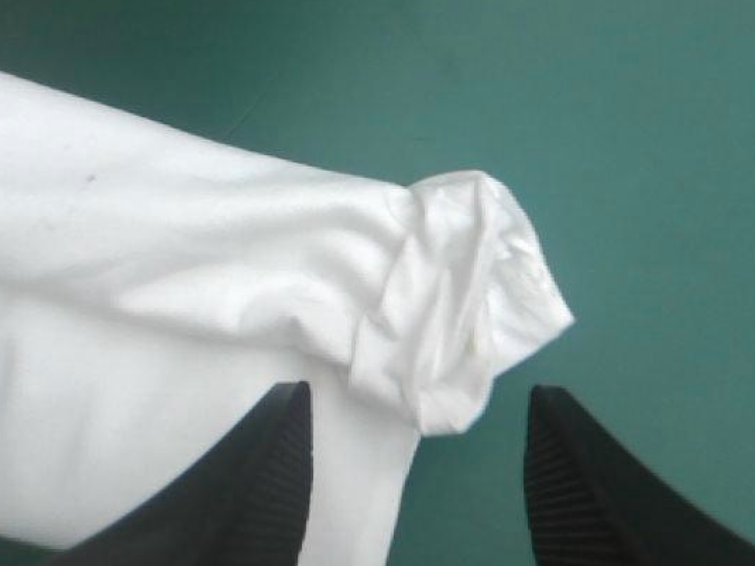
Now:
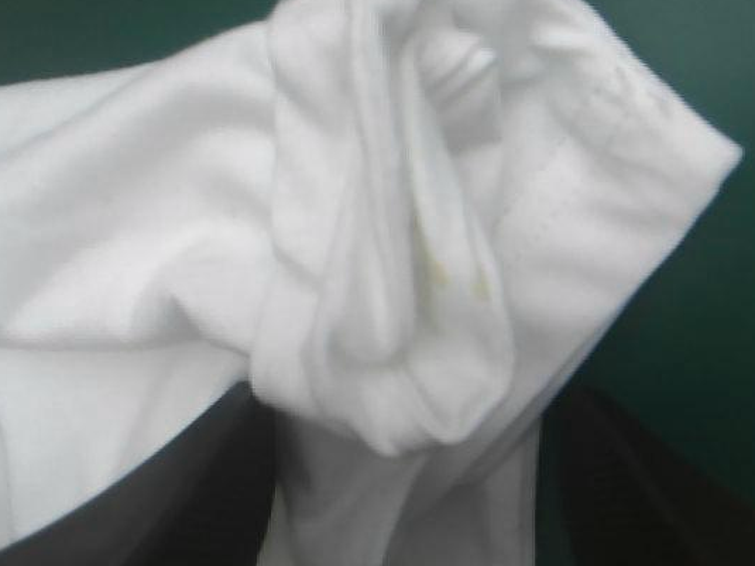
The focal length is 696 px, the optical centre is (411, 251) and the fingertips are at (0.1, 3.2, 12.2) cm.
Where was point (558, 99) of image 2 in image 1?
[503, 269]
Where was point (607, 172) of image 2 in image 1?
[513, 310]
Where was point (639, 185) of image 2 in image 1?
[528, 321]
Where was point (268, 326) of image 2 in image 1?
[362, 352]
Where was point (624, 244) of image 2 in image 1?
[512, 347]
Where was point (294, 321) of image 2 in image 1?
[378, 354]
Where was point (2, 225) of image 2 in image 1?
[166, 235]
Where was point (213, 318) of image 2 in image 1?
[323, 337]
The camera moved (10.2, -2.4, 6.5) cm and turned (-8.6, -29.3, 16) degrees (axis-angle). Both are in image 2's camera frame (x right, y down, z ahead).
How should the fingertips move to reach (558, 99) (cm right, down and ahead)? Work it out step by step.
In image 1: (503, 269)
Lens distortion: small
With the camera's turn undone = (503, 269) rotated by (8.6, 29.3, -16) degrees = (916, 63)
Parallax in x = 916 - 558 = 358 px
Pixels from centre = 916 - 411 = 505 px
Depth = (focal length × move right - pixels from centre × move ahead) / parallax = (696 × 10.2 - 505 × 6.5) / 358 = (7099.2 - 3282.5) / 358 = 3816.7 / 358 = 10.7 cm
Right of the camera = (x - centre x) × depth / focal length = (558 - 411) × 10.7 / 696 = 2.3 cm
Down from the camera = (y - centre y) × depth / focal length = (99 - 251) × 10.7 / 696 = -2.3 cm
Offset = (right, down, depth) - fingertips = (2.3, -2.3, 10.7) - (0.1, 3.2, 12.2) = (2.2, -5.5, -1.5) cm
Between the fingers? no
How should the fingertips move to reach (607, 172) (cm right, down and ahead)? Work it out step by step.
In image 1: (513, 310)
Lens distortion: small
With the camera's turn undone = (513, 310) rotated by (8.6, 29.3, -16) degrees = (944, 108)
Parallax in x = 944 - 607 = 337 px
Pixels from centre = 944 - 411 = 533 px
Depth = (focal length × move right - pixels from centre × move ahead) / parallax = (696 × 10.2 - 533 × 6.5) / 337 = (7099.2 - 3464.5) / 337 = 3634.7 / 337 = 10.8 cm
Right of the camera = (x - centre x) × depth / focal length = (607 - 411) × 10.8 / 696 = 3.0 cm
Down from the camera = (y - centre y) × depth / focal length = (172 - 251) × 10.8 / 696 = -1.2 cm
Offset = (right, down, depth) - fingertips = (3.0, -1.2, 10.8) - (0.1, 3.2, 12.2) = (2.9, -4.4, -1.4) cm
Between the fingers? no
